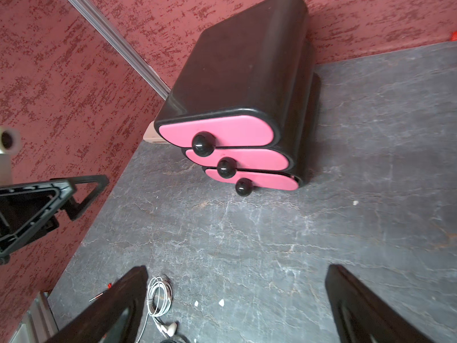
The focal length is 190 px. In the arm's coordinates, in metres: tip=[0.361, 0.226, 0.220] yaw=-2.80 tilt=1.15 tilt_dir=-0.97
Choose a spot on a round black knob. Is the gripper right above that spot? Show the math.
Round black knob: at (204, 139)
Spot straight below the gripper: (315, 299)
Offset right in the image ≈ -0.068 m
Offset up in the image ≈ 0.147 m
Image right, in the arm's axes = (cos(yaw), sin(yaw)) = (cos(-2.80), sin(-2.80)) = (-0.942, -0.335)
Image up, in the arm's axes = (-sin(yaw), cos(yaw)) = (0.335, -0.942)
Move = offset right × image right + offset up × image up = -0.068 × (-0.942, -0.335) + 0.147 × (0.335, -0.942) = (0.113, -0.116) m
Goal = tip + move = (0.361, 0.226) + (0.113, -0.116) = (0.474, 0.110) m
Distance to move = √(0.113² + (-0.116)²) = 0.162 m
Lined up (within 0.02 m)? 0.162 ≥ 0.02, so no
